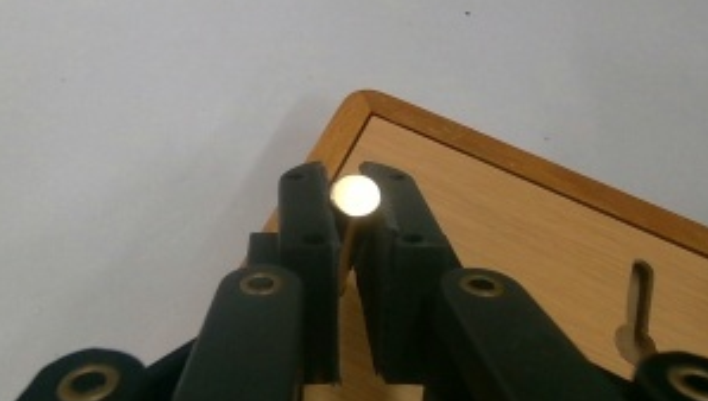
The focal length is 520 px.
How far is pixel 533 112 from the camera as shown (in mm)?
204

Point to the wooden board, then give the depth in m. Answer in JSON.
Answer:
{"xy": [566, 257], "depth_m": 0.135}

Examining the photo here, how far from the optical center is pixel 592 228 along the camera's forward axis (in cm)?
14.2

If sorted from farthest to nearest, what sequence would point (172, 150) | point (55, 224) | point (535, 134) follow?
point (535, 134)
point (172, 150)
point (55, 224)

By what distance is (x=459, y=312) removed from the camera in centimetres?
6.9

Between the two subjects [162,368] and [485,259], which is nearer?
[162,368]

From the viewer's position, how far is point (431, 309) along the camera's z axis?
0.265ft

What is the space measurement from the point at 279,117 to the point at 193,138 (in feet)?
0.092

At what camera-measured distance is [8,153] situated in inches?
4.87

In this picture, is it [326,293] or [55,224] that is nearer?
[326,293]

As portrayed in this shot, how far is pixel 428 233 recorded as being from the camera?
0.274ft

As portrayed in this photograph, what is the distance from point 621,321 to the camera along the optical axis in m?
0.130

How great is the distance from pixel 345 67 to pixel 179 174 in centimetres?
7.2

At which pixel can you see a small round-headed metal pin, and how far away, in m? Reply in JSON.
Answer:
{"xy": [355, 195], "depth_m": 0.095}

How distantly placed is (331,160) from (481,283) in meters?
0.063

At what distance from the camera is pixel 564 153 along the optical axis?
19.9cm

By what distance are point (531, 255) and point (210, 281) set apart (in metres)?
0.081

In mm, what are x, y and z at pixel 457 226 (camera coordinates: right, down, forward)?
(25, 7, 132)

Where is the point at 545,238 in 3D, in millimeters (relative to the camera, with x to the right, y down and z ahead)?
(49, 10, 137)
